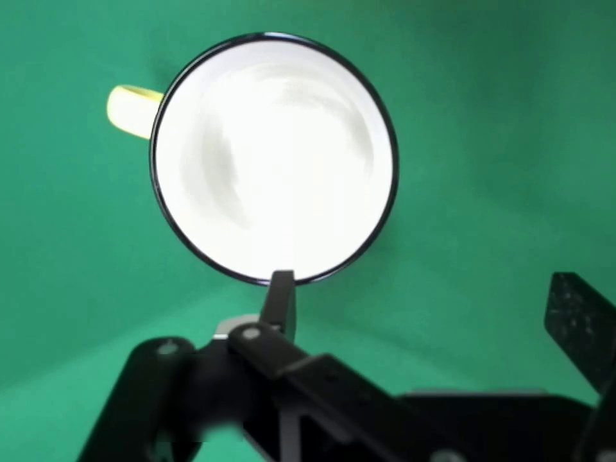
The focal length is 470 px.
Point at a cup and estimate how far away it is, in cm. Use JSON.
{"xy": [266, 129], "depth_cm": 20.9}
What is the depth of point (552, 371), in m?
0.299
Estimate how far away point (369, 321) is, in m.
0.292
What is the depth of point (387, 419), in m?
0.079
